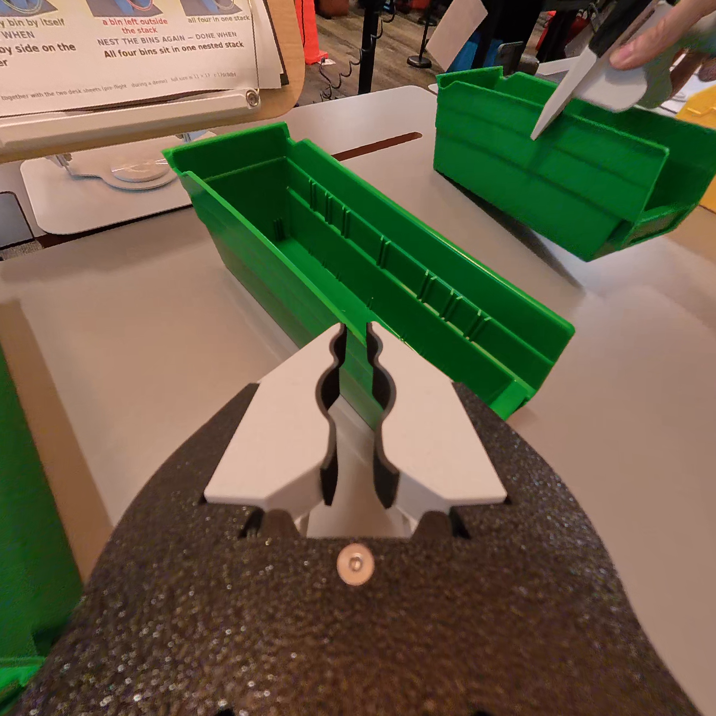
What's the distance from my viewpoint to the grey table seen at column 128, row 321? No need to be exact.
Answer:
0.26 m
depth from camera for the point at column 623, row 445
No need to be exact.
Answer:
0.24 m
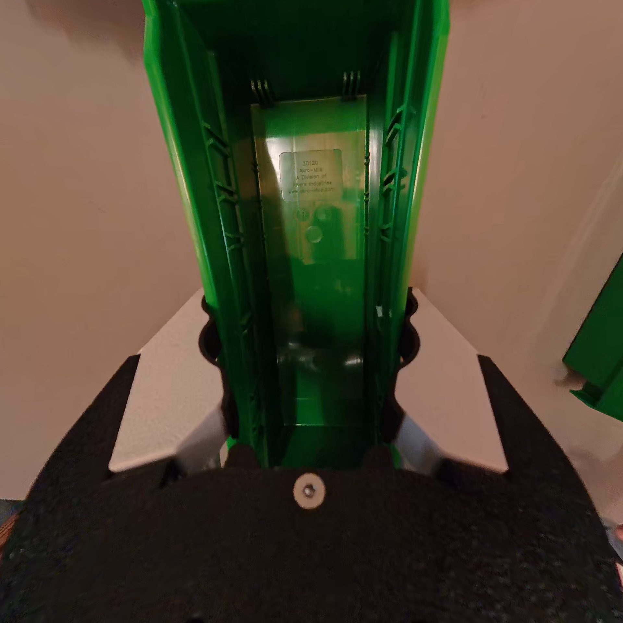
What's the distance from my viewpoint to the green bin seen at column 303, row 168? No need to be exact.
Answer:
0.17 m
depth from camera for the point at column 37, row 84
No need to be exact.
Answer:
0.22 m
